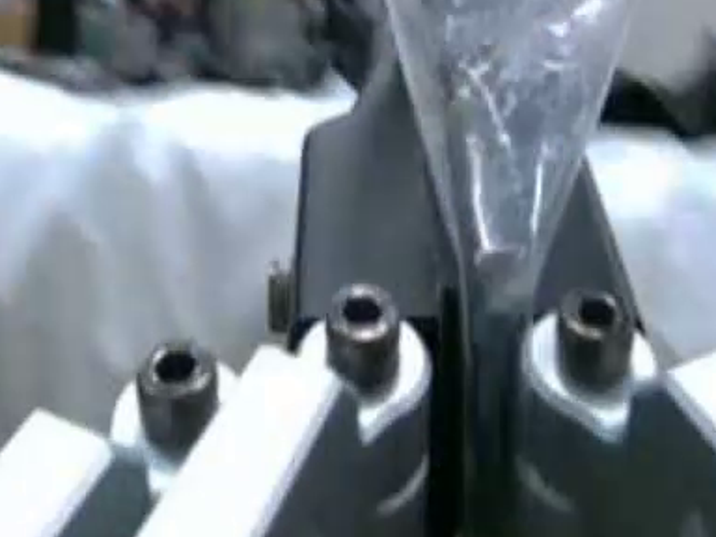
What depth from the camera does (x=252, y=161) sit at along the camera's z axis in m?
0.577

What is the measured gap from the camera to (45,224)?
562 millimetres

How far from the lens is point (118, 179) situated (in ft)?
1.866

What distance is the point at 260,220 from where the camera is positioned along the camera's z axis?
0.589 metres

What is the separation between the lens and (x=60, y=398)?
1.868ft

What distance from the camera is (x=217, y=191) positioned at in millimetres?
580

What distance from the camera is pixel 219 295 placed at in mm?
586

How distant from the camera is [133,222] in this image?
0.575m

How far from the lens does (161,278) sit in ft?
1.907
